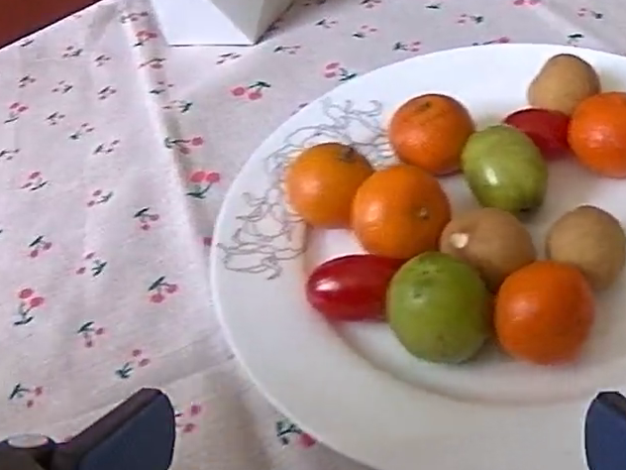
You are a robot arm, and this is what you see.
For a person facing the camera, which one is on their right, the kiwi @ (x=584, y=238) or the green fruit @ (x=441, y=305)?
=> The green fruit
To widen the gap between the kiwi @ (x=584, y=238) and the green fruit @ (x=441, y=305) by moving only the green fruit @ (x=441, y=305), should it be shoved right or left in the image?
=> Left
